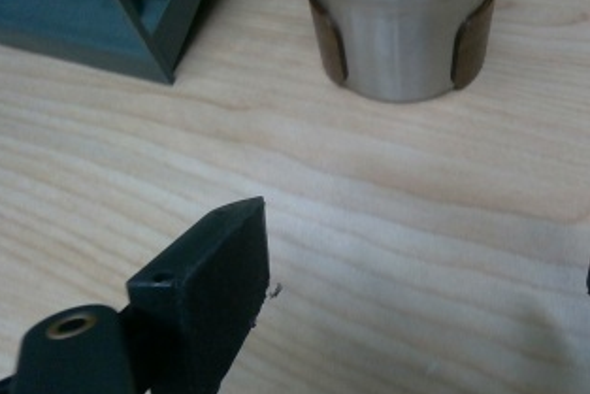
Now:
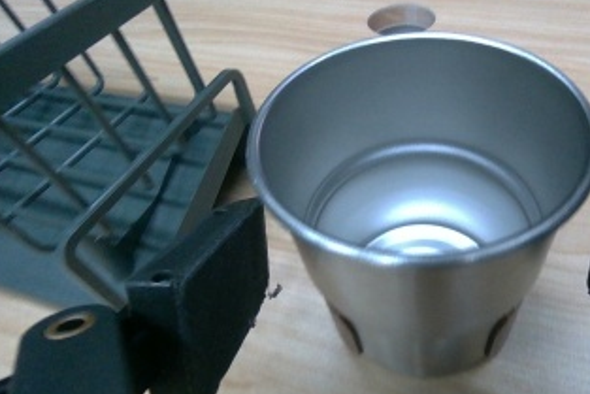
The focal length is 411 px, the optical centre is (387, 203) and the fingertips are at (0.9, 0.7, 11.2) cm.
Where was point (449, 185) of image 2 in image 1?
out of view
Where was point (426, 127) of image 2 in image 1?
out of view
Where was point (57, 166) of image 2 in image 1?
out of view
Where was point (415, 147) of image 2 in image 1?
out of view
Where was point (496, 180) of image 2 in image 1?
out of view
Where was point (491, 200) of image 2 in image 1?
out of view
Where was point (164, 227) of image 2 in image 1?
out of view
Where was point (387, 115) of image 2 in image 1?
out of view
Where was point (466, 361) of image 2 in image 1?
[435, 82]
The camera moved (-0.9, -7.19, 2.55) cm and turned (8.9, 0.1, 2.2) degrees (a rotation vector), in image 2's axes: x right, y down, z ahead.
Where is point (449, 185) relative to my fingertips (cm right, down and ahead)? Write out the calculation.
In image 1: out of view, so can't triangulate
Depth ≈ 14.6 cm
Right of the camera = (x − centre x) × depth ÷ focal length = (449 − 387) × 14.6 ÷ 411 = 2.2 cm
Down from the camera = (y − centre y) × depth ÷ focal length = (185 − 203) × 14.6 ÷ 411 = -0.6 cm
From the fingertips = (right, down, depth) − fingertips = (2.2, -0.6, 14.6) − (0.9, 0.7, 11.2) = (1.3, -1.3, 3.4) cm
Between the fingers? no
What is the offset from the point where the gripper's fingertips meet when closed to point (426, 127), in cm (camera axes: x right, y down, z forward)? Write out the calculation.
In image 1: out of view, so can't triangulate
Depth ≈ 13.5 cm
Right of the camera = (x − centre x) × depth ÷ focal length = (426 − 387) × 13.5 ÷ 411 = 1.3 cm
Down from the camera = (y − centre y) × depth ÷ focal length = (127 − 203) × 13.5 ÷ 411 = -2.5 cm
From the fingertips = (right, down, depth) − fingertips = (1.3, -2.5, 13.5) − (0.9, 0.7, 11.2) = (0.4, -3.2, 2.3) cm
Between the fingers? no
